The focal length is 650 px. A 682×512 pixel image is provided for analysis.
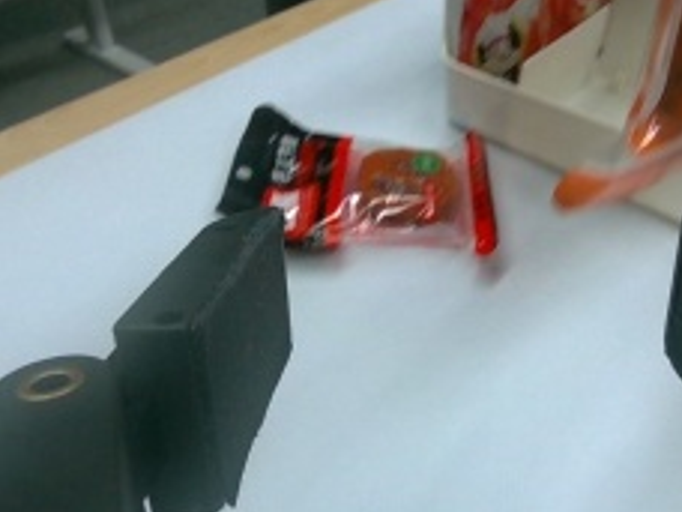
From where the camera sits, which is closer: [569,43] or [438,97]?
[569,43]

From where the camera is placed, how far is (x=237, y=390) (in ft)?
0.28

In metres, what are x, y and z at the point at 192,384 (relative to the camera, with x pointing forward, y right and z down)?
(0.076, -0.016, 0.015)

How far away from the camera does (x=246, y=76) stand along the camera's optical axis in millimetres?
504

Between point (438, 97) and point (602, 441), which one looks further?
point (438, 97)

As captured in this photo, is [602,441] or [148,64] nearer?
[602,441]

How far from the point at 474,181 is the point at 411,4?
29.4cm

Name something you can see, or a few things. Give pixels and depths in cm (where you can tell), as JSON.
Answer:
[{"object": "container", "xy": [554, 85]}, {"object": "red stick pack", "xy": [483, 190], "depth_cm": 37.0}]

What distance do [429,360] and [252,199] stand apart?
0.459 feet

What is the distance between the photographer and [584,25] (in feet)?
1.43

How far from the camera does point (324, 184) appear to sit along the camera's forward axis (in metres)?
0.38

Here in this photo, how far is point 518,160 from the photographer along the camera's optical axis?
1.386 ft

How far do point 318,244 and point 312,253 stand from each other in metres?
0.01

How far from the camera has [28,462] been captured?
6.4cm

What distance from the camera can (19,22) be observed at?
2052 mm

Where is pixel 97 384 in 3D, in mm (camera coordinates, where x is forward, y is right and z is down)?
(74, -26, 14)

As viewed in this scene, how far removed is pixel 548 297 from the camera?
13.11 inches

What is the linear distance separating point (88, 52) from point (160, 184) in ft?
5.40
